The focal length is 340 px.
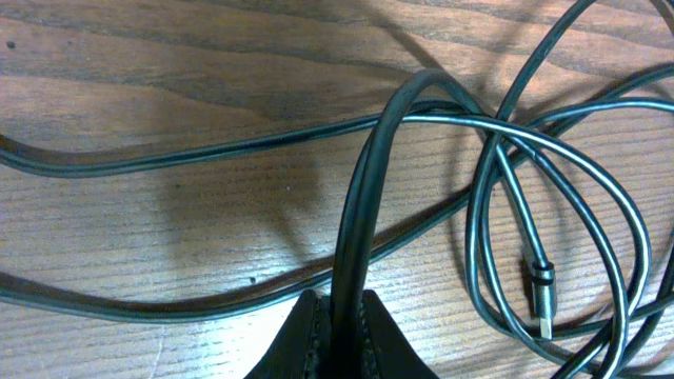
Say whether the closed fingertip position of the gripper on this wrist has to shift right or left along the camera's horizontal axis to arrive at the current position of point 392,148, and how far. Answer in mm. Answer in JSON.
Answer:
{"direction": "right", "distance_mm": 22}

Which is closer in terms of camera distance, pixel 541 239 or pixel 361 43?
pixel 361 43

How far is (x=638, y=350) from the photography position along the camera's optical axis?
0.543 ft

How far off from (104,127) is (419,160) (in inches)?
4.42

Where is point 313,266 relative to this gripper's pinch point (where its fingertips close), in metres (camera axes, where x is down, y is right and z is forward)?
(-0.004, -0.009, 0.036)

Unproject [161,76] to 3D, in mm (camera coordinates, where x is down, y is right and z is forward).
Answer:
(-38, -59, 113)

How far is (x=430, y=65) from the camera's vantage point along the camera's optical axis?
0.13 metres

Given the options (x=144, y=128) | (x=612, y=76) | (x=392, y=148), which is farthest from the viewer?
(x=612, y=76)

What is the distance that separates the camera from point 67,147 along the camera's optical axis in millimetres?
109

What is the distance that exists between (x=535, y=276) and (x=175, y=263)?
0.15 metres

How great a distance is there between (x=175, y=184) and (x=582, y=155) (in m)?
0.15

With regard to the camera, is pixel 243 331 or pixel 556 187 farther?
pixel 556 187

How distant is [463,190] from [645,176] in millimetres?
100

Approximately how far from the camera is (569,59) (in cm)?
14.8

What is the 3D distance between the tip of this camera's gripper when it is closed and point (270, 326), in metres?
0.05

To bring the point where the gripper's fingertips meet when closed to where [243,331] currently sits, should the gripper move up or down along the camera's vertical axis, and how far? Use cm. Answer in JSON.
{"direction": "down", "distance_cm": 2.0}

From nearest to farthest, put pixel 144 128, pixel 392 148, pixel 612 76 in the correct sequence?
pixel 144 128
pixel 392 148
pixel 612 76

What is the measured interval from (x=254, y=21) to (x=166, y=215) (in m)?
0.07

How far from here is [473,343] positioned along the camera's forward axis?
0.15 metres

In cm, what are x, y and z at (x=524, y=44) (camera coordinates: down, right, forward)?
(-6.1, 7.8, 14.3)

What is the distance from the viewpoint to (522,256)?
15.4 centimetres

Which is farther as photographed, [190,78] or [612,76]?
[612,76]

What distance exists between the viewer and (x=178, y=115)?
11.5cm

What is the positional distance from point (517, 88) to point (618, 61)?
6.2 centimetres

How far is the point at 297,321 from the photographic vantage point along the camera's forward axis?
0.243 ft

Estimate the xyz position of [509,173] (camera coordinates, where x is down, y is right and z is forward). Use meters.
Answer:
(-0.007, 0.068, 0.137)

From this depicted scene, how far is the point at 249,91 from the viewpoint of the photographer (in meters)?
0.12
